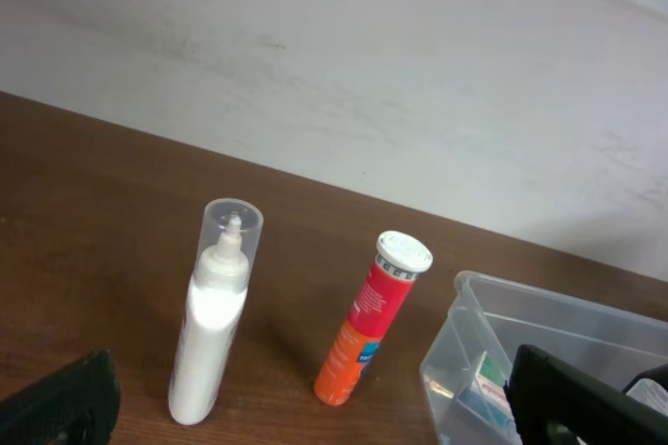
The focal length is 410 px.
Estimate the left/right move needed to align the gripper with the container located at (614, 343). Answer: right 0.26 meters
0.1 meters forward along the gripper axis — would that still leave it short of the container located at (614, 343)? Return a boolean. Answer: true
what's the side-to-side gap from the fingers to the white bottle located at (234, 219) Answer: left 0.04 meters
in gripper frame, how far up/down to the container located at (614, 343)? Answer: down 0.17 meters
